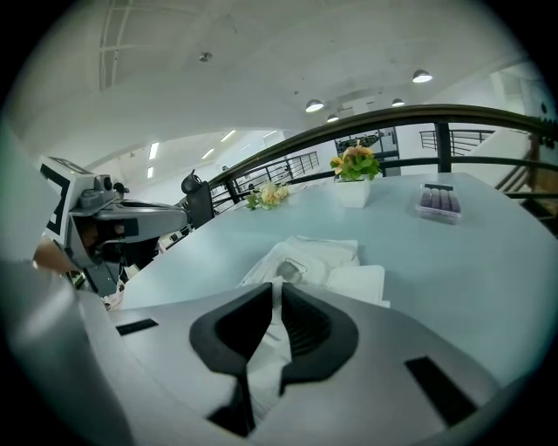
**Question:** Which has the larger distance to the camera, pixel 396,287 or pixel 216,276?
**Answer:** pixel 216,276

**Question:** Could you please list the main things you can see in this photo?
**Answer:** Table, potted flowers, loose flowers, clear container, white item, gripper, railing, ceiling lights

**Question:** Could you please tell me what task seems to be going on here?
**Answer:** Handling a soft white item with a gripper

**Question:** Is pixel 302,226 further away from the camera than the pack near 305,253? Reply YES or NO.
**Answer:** YES

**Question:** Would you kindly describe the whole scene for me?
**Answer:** A dark-tipped gripper reaches over a pale table with a crumpled white item on it. Flowers in a white pot, more flowers lying nearby and a clear container with dark contents are further back. Behind the table are a dark railing and a bright white interior with ceiling lights, and another piece of robotic equipment is at the left.

